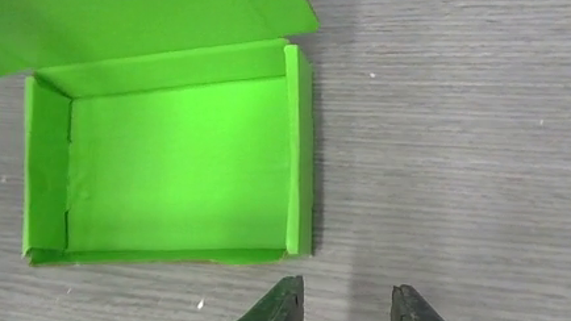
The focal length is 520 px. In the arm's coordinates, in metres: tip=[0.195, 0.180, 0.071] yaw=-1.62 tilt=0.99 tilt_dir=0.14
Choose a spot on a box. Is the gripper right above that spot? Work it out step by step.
Box: at (149, 23)
Going straight down, the gripper lands at: (387, 290)
Offset right in the picture: about -0.076 m
Offset up in the picture: about 0.095 m
Picture right, in the arm's axes = (cos(yaw), sin(yaw)) = (cos(-1.62), sin(-1.62)) = (-0.049, -0.999)
Picture up, in the arm's axes = (-sin(yaw), cos(yaw)) = (0.999, -0.049)
Move = offset right * picture right + offset up * picture up = -0.076 * (-0.049, -0.999) + 0.095 * (0.999, -0.049) = (0.099, 0.071) m
Target = tip + move = (0.195, 0.180) + (0.099, 0.071) = (0.294, 0.251) m
Length of the move = sqrt(0.099^2 + 0.071^2) = 0.122 m
Lined up (within 0.02 m)? 0.122 >= 0.02, so no
